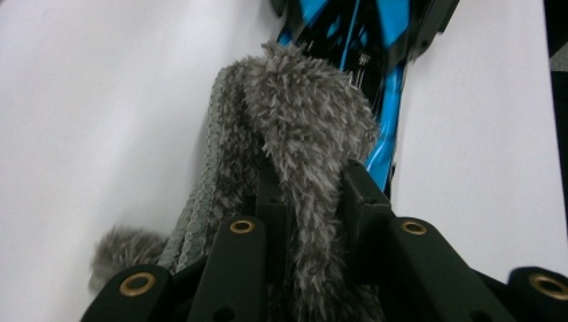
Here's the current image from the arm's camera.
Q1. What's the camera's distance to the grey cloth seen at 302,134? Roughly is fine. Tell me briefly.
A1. I'd estimate 3 inches.

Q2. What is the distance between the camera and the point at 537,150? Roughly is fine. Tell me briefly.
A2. Approximately 6 inches.

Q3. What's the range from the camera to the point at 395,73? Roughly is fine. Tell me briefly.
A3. The depth is 5 inches.

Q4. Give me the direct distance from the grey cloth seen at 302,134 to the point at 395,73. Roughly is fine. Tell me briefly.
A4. 3 inches or so.

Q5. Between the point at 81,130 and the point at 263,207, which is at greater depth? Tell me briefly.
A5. That would be the point at 81,130.

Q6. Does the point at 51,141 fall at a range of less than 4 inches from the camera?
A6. no

